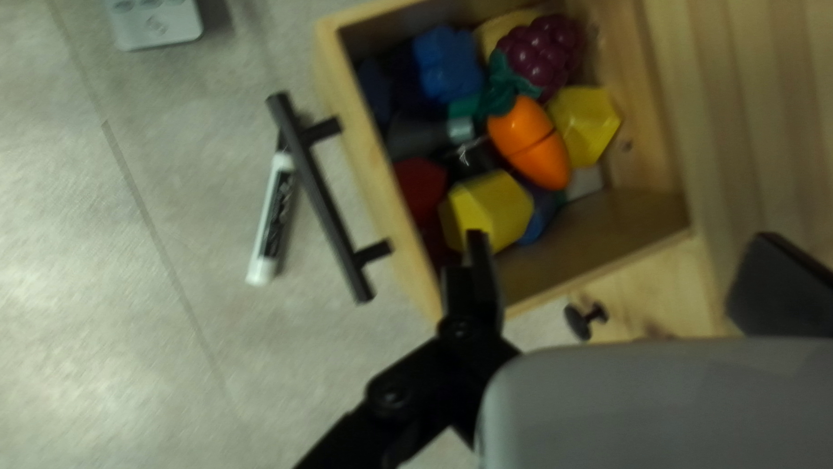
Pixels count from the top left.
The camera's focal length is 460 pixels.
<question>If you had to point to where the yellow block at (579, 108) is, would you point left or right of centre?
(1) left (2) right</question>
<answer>2</answer>
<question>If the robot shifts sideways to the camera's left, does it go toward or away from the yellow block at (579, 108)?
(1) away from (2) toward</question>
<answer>1</answer>
